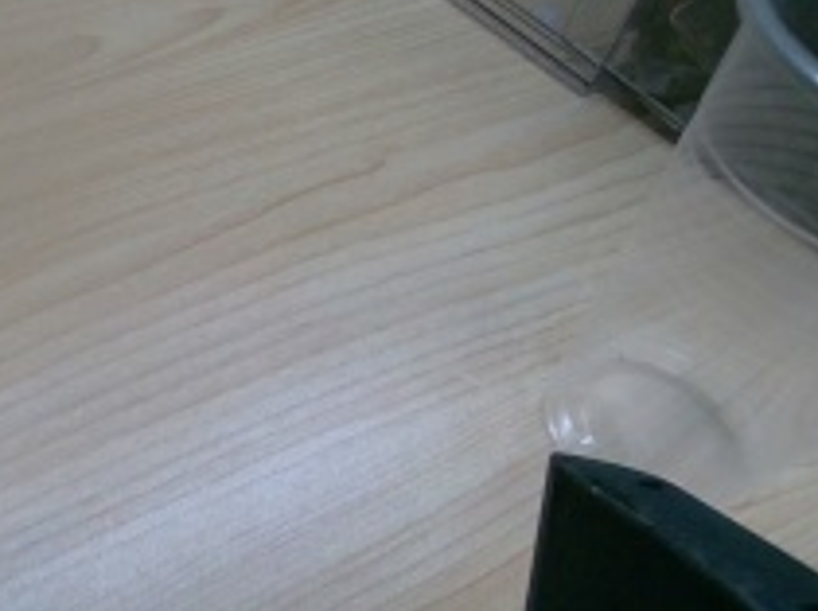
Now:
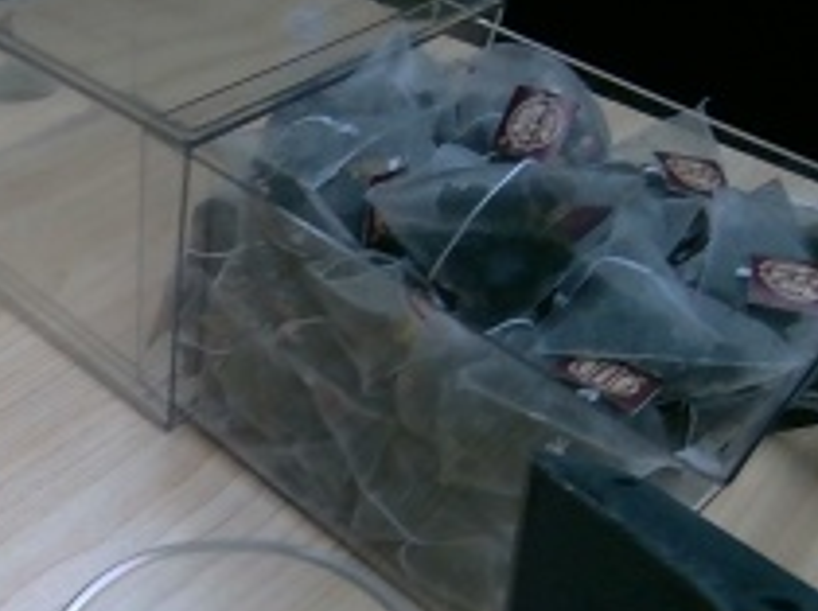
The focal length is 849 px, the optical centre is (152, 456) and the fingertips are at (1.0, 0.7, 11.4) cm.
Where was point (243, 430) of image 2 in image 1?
[685, 88]
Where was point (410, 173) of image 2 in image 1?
out of view
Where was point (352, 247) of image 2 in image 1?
out of view
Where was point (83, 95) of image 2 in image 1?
out of view
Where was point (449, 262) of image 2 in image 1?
out of view
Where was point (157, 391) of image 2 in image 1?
[585, 53]
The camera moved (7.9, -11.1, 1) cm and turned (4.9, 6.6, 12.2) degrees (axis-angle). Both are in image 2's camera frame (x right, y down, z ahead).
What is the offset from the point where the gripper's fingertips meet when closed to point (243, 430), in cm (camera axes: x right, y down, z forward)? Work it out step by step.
Same point in image 1: (685, 88)
Lens distortion: small
Without the rotation = (685, 88) rotated by (-4.9, -6.6, -12.2) degrees = (470, 105)
Parallax in y = 105 − 430 = -325 px
Pixels from centre = 105 − 456 = -351 px
Depth = (focal length × move down − pixels from centre × move ahead) ÷ parallax = (849 × (-11.1) − (-351) × 1) ÷ (-325) = (-9423.9 − (-351)) ÷ (-325) = -9072.9 ÷ (-325) = 27.9 cm
Right of the camera = (x − centre x) × depth ÷ focal length = (243 − 152) × 27.9 ÷ 849 = 3.0 cm
Down from the camera = (y − centre y) × depth ÷ focal length = (430 − 456) × 27.9 ÷ 849 = -0.9 cm
Offset = (right, down, depth) − fingertips = (3.0, -0.9, 27.9) − (1.0, 0.7, 11.4) = (2.0, -1.6, 16.5) cm
Between the fingers? no
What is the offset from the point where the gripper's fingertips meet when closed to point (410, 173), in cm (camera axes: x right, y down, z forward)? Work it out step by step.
Same point in image 1: out of view, so can't triangulate
Depth ≈ 22.2 cm
Right of the camera = (x − centre x) × depth ÷ focal length = (410 − 152) × 22.2 ÷ 849 = 6.7 cm
Down from the camera = (y − centre y) × depth ÷ focal length = (173 − 456) × 22.2 ÷ 849 = -7.4 cm
Offset = (right, down, depth) − fingertips = (6.7, -7.4, 22.2) − (1.0, 0.7, 11.4) = (5.7, -8.1, 10.8) cm
Between the fingers? no
